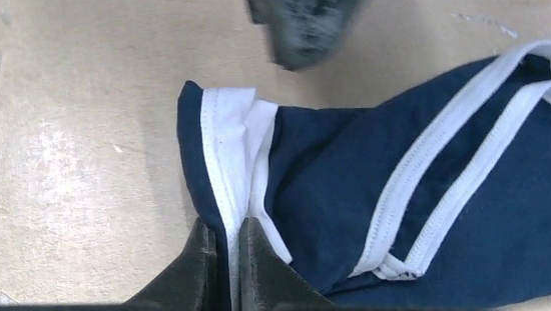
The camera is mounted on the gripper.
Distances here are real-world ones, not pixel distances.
Q1. How far is point (x=354, y=79) from point (x=260, y=273)? A rough figure will do.
A1. 12 centimetres

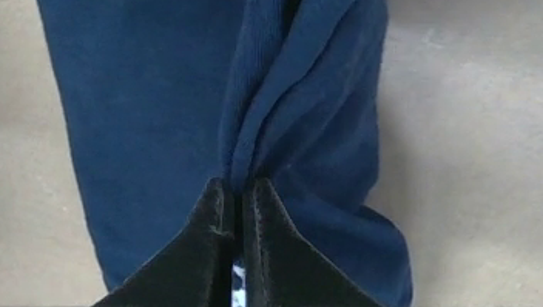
Q2. How far is point (x=0, y=23) from point (x=125, y=76)? A rough figure will do.
A2. 4 centimetres

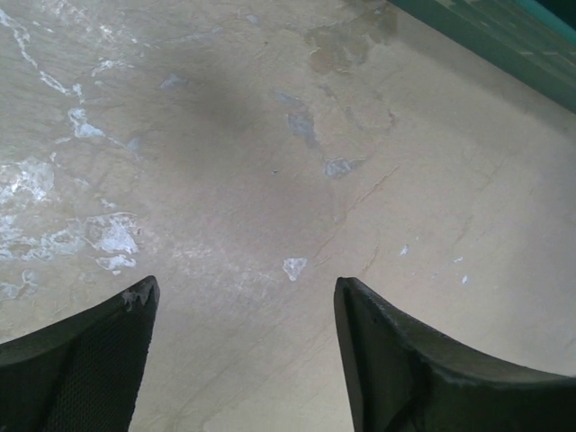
Q3. How far is point (x=525, y=215) from point (x=283, y=338)? A rough figure will do.
A3. 21 centimetres

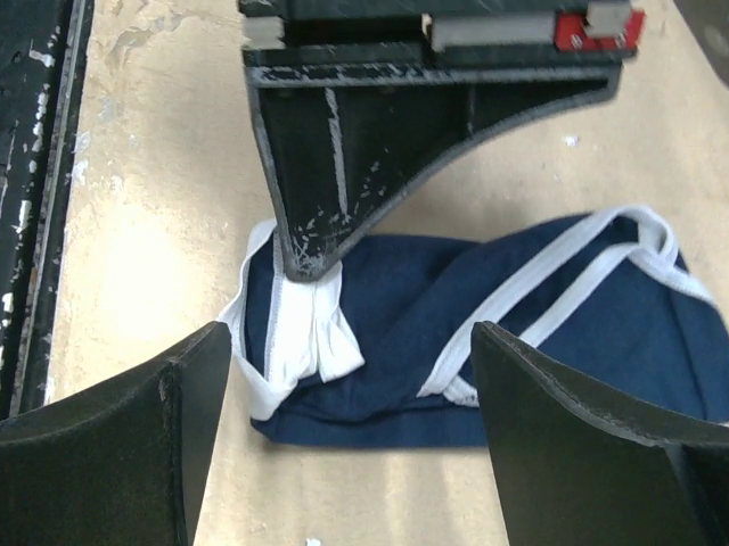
Q4. How far is point (x=353, y=454) from point (x=333, y=336)? A rough figure will do.
A4. 5 centimetres

